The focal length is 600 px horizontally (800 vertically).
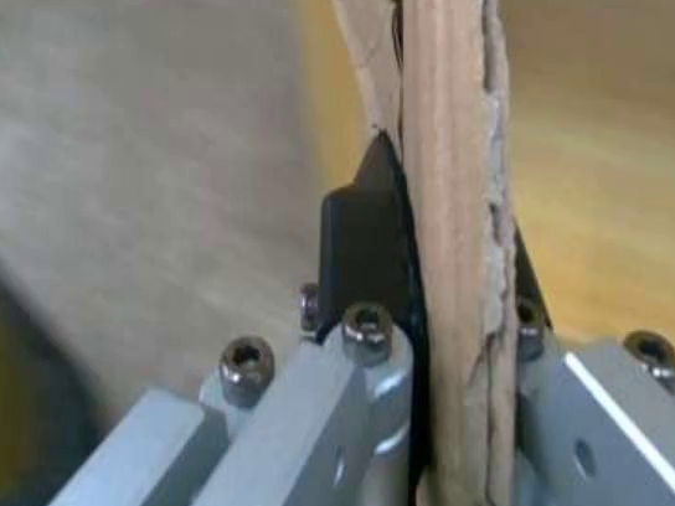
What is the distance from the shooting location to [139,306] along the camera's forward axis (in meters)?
0.584

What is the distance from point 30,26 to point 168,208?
330 millimetres

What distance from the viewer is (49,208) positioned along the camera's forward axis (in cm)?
64.6

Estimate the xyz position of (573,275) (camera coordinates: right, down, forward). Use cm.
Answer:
(16.1, 1.1, 40.9)

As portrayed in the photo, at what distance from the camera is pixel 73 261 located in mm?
613

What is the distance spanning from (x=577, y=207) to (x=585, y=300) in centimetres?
5.7

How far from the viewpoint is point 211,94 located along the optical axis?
0.697 metres

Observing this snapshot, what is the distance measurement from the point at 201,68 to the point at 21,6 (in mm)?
289

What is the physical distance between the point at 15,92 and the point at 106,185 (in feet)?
0.599

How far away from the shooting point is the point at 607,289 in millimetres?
402

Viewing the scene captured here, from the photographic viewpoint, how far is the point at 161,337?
56.9cm

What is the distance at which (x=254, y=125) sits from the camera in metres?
0.671

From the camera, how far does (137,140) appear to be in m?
0.677

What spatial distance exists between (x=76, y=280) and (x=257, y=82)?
0.837 feet

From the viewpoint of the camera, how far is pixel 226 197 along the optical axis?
0.632 m

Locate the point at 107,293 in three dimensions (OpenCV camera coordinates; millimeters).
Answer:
(-224, 28, 595)

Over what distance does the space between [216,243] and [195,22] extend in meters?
0.264

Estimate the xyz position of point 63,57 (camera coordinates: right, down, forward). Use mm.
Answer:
(-345, -185, 750)
